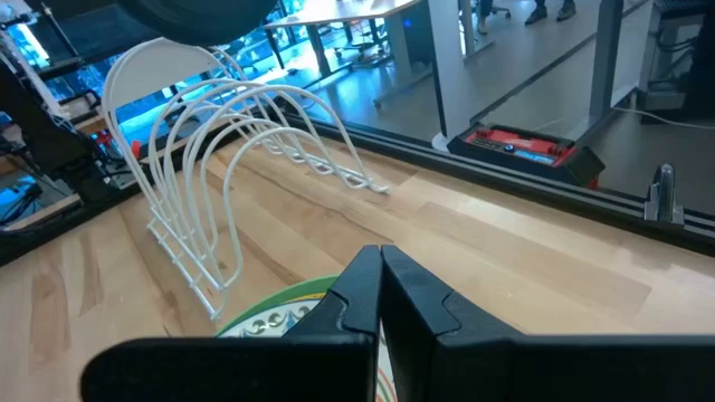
| the spot at (403,51) depth value (metres) | 2.95 |
| camera range gap the spot at (526,36) over the spot at (96,242) (metres) | 2.76 |
| range offset the spot at (32,34) behind the spot at (305,223) (metres) | 2.45 |
| the spot at (24,372) depth value (metres) | 0.38 |
| Euclidean distance the spot at (387,91) to the spot at (403,51) (metres) | 0.34 |
| lens-to-spot at (387,91) distance (metres) | 3.13 |
| estimated 3D distance, the spot at (305,223) to the spot at (526,36) (metres) | 3.64 |
